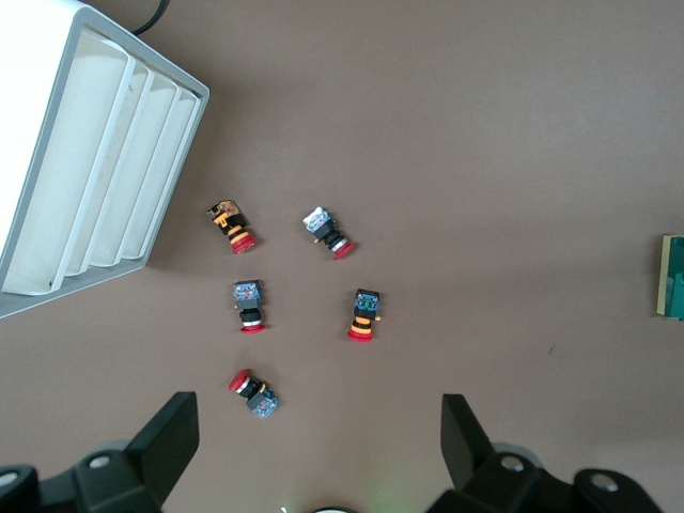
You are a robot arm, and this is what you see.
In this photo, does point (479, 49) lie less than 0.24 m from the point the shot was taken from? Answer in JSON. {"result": false}
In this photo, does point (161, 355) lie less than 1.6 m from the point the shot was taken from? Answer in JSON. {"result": true}
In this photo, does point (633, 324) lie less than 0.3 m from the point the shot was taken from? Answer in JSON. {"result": false}
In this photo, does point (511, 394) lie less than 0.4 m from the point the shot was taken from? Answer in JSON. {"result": false}
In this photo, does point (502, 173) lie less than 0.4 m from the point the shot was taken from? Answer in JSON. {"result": false}
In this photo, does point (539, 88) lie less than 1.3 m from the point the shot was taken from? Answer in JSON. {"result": true}
